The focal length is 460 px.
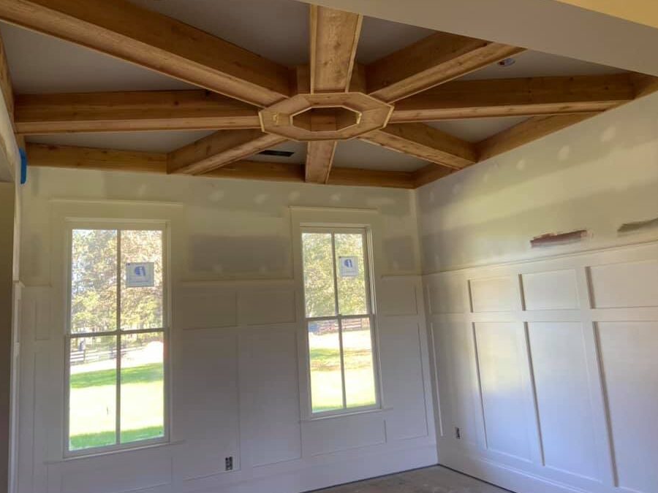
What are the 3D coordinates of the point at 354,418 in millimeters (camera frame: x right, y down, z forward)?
(254, 1690, 4465)

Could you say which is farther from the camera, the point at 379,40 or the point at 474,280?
the point at 474,280

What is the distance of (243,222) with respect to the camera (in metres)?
4.31

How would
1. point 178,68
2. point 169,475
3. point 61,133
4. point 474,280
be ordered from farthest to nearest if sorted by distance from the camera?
point 474,280, point 169,475, point 61,133, point 178,68

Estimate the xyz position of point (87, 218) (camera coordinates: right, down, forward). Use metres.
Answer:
(-2.00, -0.23, 3.75)

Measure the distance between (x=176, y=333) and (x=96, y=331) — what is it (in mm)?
626

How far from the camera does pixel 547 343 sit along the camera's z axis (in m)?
3.61

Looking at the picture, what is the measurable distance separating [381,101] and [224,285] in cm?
222

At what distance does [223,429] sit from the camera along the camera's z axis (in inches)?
154

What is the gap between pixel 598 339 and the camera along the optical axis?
10.7ft

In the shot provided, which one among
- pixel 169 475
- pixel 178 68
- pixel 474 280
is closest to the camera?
pixel 178 68

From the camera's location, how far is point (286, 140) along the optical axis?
344 cm

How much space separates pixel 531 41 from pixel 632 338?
7.65 ft

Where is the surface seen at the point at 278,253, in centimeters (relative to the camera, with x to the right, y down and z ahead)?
(-49, 7, 440)

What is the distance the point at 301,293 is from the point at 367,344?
904 mm

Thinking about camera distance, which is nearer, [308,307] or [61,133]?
[61,133]

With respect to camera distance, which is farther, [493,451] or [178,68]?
[493,451]

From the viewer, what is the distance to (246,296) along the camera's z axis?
4.19 metres

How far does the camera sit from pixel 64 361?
3.54 meters

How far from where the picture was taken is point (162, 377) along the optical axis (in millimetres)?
3824

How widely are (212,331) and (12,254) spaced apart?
183 centimetres

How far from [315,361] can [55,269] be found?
2404 mm

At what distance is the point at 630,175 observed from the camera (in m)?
3.09
